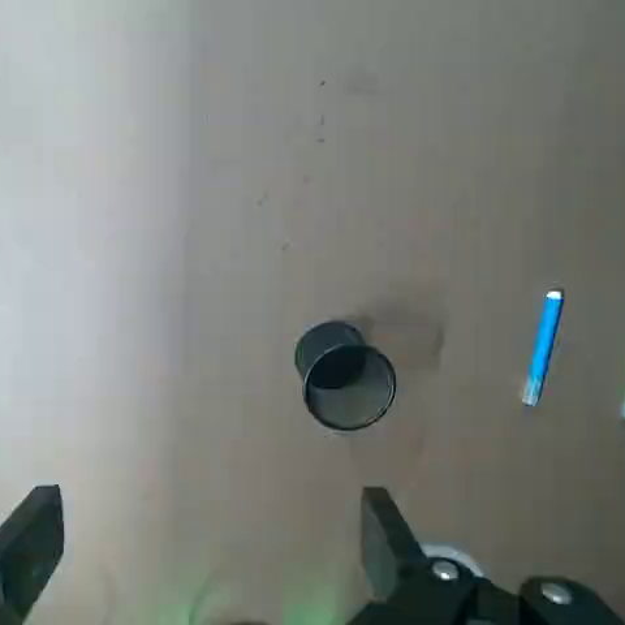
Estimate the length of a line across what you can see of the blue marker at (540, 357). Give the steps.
Actual size ≈ 14.1 cm
Edge pixels: (529, 405), (557, 289)
Size in pixels = sqrt((557 - 529)^2 + (405 - 289)^2) = 119 px
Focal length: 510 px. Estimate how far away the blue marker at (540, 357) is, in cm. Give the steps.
Depth = focal length * actual size / size in pixels = 510 * 14.1 / 119 = 60.4 cm
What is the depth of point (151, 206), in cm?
53.7
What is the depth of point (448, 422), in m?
0.599
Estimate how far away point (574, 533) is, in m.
0.636
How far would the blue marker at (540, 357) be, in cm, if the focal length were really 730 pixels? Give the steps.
Depth = focal length * actual size / size in pixels = 730 * 14.1 / 119 = 86.5 cm
